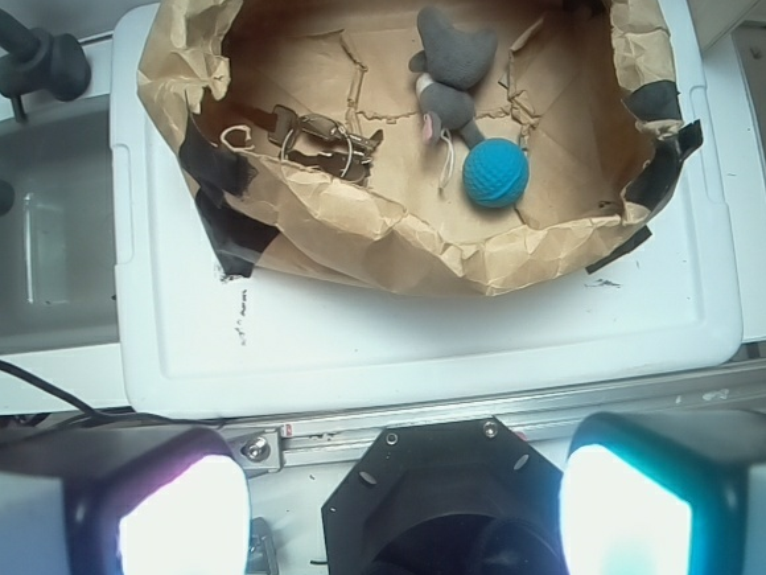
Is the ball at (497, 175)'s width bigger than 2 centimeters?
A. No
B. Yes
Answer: B. Yes
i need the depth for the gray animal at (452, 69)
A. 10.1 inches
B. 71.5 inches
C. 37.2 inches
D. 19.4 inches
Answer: A. 10.1 inches
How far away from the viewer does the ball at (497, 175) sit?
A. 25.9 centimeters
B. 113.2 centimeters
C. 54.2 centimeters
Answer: A. 25.9 centimeters
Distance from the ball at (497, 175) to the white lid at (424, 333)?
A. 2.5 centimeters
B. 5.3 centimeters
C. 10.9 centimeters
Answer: C. 10.9 centimeters
